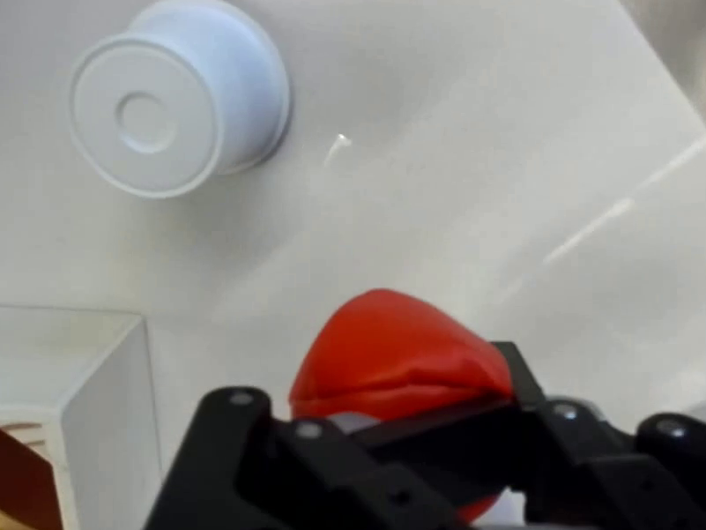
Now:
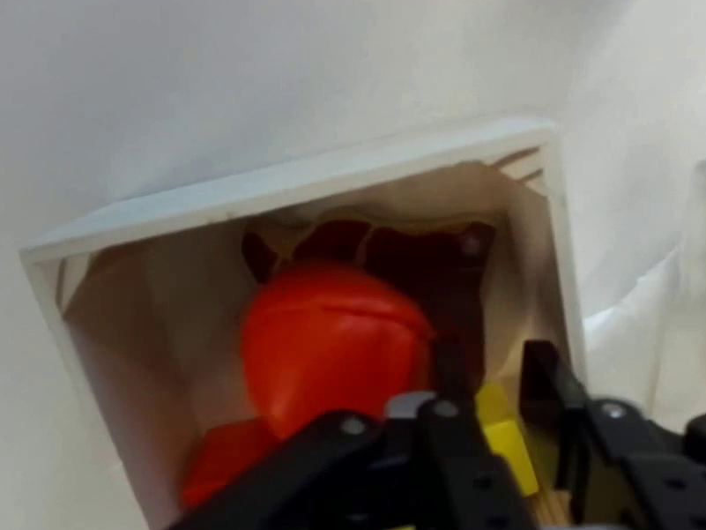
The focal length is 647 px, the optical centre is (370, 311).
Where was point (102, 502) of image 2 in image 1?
out of view
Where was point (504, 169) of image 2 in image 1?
[11, 433]
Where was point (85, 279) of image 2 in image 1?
out of view
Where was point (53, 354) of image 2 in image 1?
out of view
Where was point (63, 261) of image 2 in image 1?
out of view
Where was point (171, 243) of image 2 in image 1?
out of view
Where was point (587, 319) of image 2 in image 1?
hidden
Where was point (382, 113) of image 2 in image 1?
[32, 287]
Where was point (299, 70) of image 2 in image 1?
out of view
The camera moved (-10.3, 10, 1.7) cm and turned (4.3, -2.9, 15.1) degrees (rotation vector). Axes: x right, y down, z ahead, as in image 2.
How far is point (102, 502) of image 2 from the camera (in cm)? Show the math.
In image 1: out of view, so can't triangulate
Depth ≈ 25.3 cm
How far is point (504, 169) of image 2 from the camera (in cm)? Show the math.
In image 1: (11, 433)
Lens distortion: small
Without the rotation = (11, 433) rotated by (-4.3, 2.9, -15.1) degrees = (95, 565)
Disparity in x = 95 - 504 = -409 px
Pixels from centre = 95 - 370 = -275 px
Depth = (focal length · move right - pixels from centre · move ahead) / disparity = (647 · (-10.3) - (-275) · 1.7) / (-409) = (-6664.1 - (-467.5)) / (-409) = -6196.6 / (-409) = 15.2 cm
